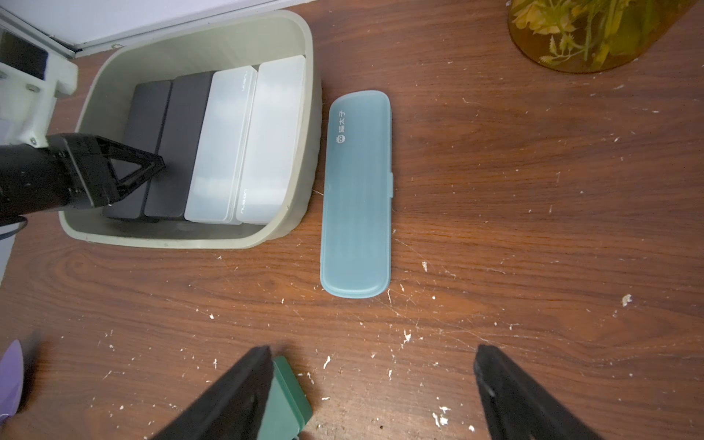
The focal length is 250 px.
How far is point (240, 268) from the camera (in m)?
0.31
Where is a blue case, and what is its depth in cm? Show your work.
Pixel: (355, 243)
Endpoints: (354, 298), (360, 91)
Span in the image = sqrt((360 - 354)^2 + (298 - 91)^2) = 207 px
Actual span: about 21.5 cm
Depth = focal length * actual span / span in the image = 250 * 21.5 / 207 = 26.0 cm
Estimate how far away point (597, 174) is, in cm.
22.9
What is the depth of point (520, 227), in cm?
23.7
